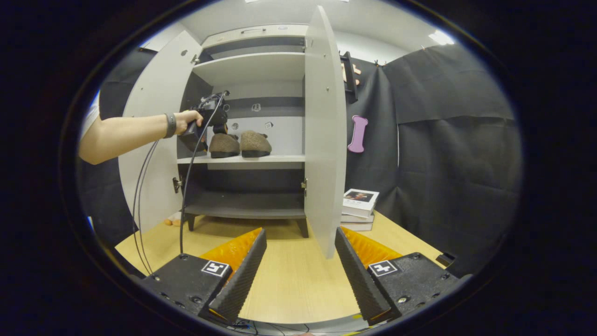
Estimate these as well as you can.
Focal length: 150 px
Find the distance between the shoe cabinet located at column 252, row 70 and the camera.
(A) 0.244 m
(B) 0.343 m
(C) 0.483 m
(C) 0.483 m
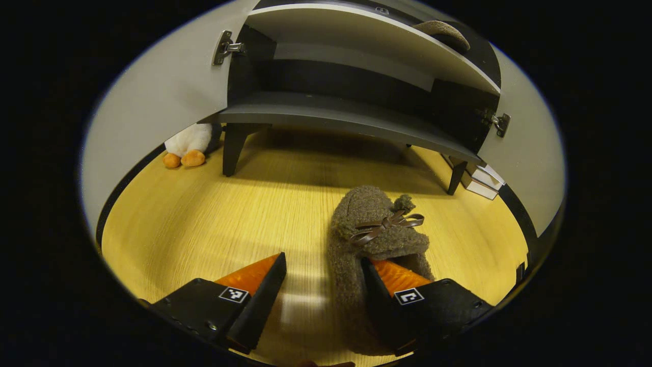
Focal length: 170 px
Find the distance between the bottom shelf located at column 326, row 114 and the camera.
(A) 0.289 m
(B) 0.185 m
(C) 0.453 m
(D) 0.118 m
(B) 0.185 m
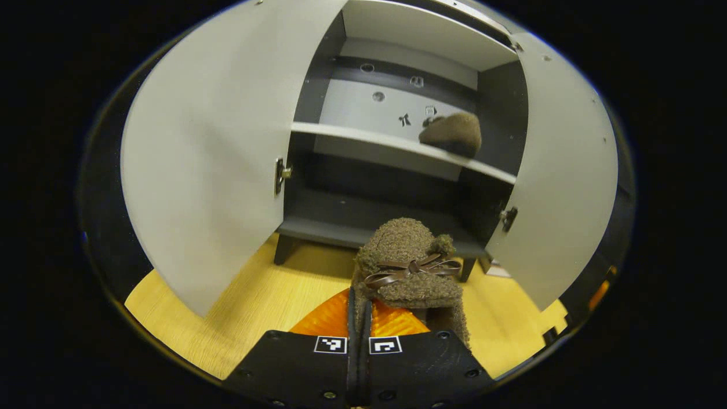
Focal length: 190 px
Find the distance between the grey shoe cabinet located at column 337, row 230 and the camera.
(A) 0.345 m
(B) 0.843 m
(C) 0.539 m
(A) 0.345 m
